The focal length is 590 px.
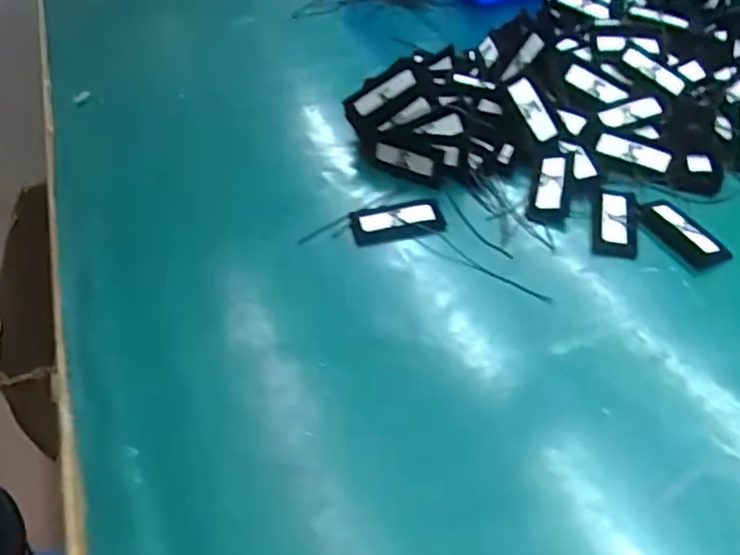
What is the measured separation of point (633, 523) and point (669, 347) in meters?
0.125

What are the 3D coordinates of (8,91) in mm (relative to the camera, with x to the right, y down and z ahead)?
(-767, -395, 1308)

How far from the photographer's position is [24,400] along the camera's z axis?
76.7 centimetres

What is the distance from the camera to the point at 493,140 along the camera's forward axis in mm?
509

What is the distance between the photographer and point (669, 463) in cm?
31.7

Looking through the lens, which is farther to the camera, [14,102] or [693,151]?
[14,102]

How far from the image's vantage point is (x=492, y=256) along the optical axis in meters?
0.439

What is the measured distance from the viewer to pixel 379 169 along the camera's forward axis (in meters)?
0.532

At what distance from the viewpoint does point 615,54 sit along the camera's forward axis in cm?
55.0

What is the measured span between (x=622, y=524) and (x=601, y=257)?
0.205 metres

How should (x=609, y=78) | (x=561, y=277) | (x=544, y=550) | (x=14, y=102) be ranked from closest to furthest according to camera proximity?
(x=544, y=550)
(x=561, y=277)
(x=609, y=78)
(x=14, y=102)

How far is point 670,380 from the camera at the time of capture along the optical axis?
13.83 inches

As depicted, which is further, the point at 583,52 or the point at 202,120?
the point at 202,120

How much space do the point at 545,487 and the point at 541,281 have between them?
0.514 feet

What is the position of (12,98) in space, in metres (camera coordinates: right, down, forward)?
(-0.759, -0.381, 1.310)

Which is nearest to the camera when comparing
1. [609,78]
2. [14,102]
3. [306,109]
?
[609,78]

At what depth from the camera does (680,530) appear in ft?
0.961

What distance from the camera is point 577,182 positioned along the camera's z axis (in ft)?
1.587

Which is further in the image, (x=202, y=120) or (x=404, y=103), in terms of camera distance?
(x=202, y=120)

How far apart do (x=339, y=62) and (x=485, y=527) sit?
0.542 meters

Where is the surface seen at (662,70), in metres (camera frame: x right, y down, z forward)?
(0.268, -0.189, 0.536)

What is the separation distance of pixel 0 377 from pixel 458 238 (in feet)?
2.068

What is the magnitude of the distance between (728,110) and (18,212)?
1044mm
